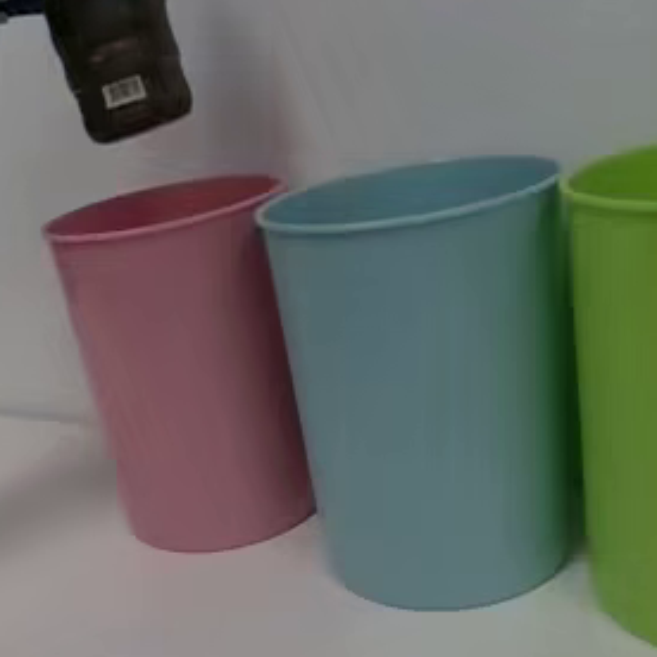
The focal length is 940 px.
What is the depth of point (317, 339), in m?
0.45
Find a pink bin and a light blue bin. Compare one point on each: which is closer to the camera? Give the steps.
Pink bin: at (177, 320), depth: about 51.5 cm
Light blue bin: at (427, 346), depth: about 42.2 cm
Depths: 42.2 < 51.5
Closer to the camera: light blue bin
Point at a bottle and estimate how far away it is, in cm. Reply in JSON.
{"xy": [117, 48], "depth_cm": 43.4}
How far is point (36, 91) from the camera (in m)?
0.70
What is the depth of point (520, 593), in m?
0.49
